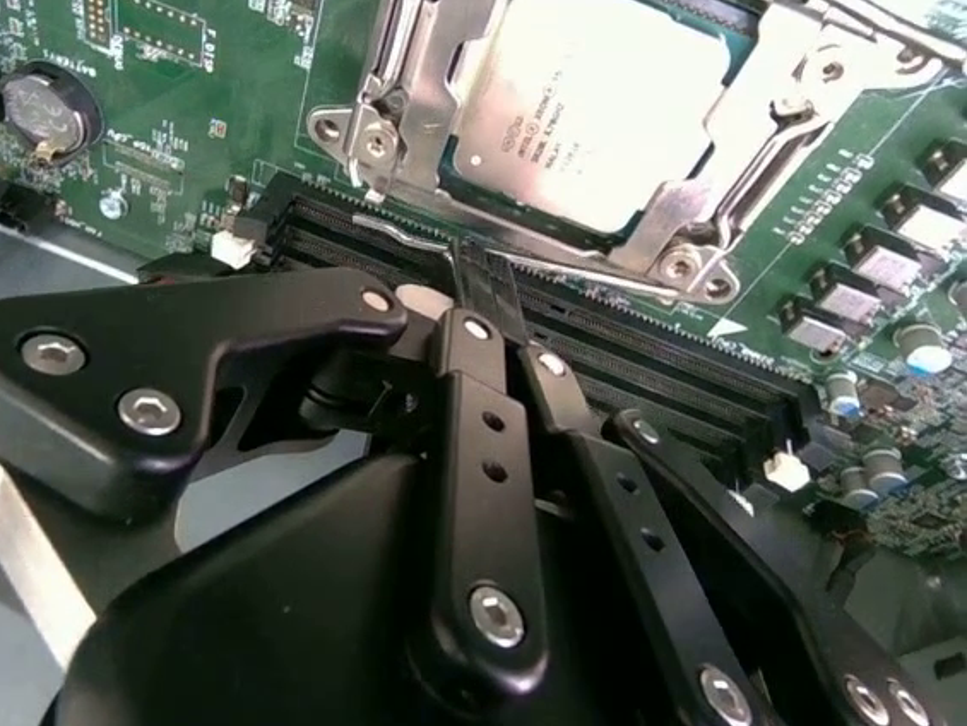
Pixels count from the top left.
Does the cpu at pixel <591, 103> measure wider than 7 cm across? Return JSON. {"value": false}
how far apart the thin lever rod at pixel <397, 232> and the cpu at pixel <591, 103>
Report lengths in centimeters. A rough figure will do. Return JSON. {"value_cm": 5}
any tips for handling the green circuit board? Ground yourself, hold by the edges.
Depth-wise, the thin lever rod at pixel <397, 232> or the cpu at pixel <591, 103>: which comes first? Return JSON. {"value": "cpu"}
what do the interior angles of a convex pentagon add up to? They add up to 540 degrees.
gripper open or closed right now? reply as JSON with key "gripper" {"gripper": "closed"}
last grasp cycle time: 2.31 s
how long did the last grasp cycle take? The last grasp cycle took 2.31 s.
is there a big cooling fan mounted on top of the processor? No, the top of the processor is bare.
